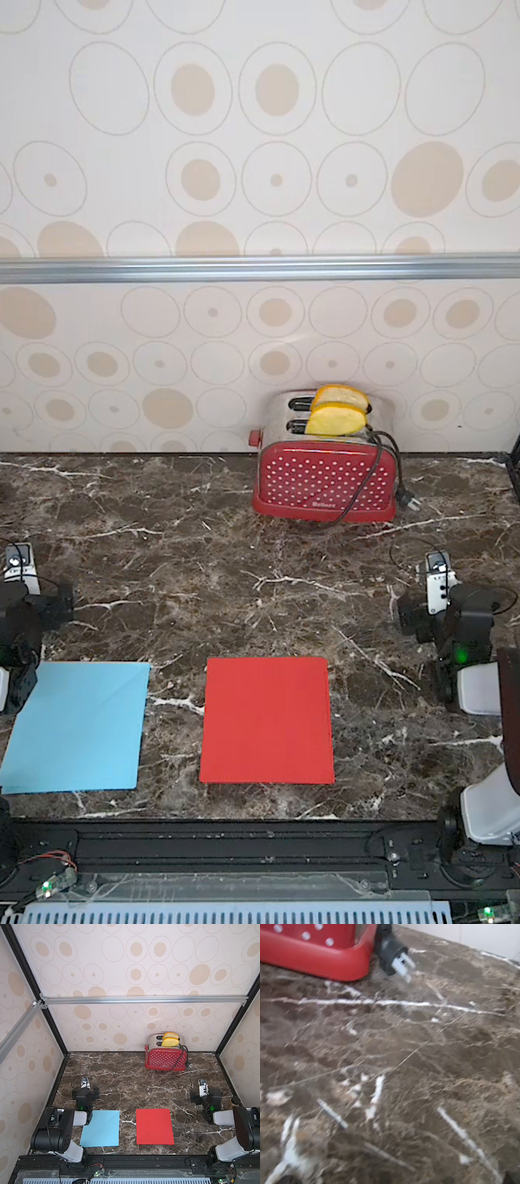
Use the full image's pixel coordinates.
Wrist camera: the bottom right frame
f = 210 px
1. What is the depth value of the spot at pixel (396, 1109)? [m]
0.172 meters
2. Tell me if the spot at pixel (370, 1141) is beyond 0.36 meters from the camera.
no
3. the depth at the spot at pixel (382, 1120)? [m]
0.164 meters
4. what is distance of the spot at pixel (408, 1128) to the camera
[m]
0.165 meters
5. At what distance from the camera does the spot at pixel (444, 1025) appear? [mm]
244 millimeters
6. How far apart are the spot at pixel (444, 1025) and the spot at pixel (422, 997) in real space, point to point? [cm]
4.6 centimeters
